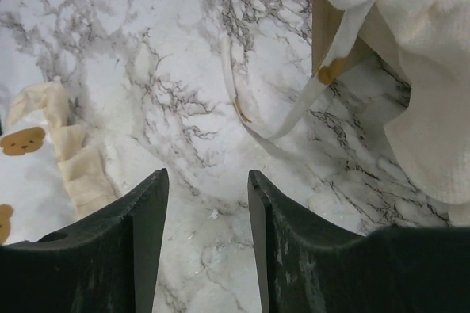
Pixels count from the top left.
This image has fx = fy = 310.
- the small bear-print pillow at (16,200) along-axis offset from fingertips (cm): 4.7
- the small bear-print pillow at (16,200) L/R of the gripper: left
